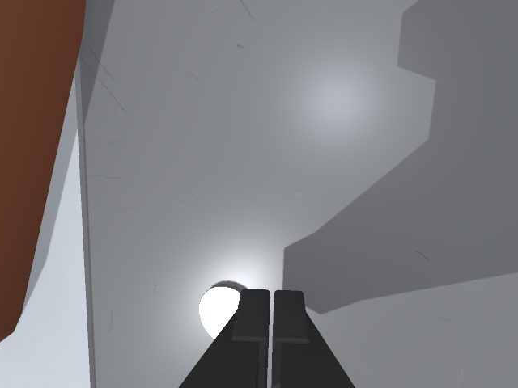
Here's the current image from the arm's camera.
in gripper frame, up/down to point (176, 209)?
(A) down: 2.3 centimetres
(B) up: 2.3 centimetres
(B)
What forward advance puts the fingertips level with the coin at (218, 307)?
(A) 1.5 centimetres
(B) 2.7 centimetres
(A)
Is point (273, 60) within a radius of 5 centimetres around the gripper fingertips?
(A) No
(B) Yes
(A)
Where does point (97, 200) lie vertically with respect to the gripper's line of approach, according to the wrist camera?
(A) down: 2.2 centimetres
(B) up: 2.2 centimetres
(B)
Is the coin at (218, 307) on the gripper's line, within 5 centimetres?
(A) No
(B) Yes
(B)
From the jaws, how far left or right is point (176, 209)?
(A) right: 3.1 centimetres
(B) left: 3.1 centimetres
(B)
Left or right of the gripper: point (97, 200)?
(A) right
(B) left
(B)
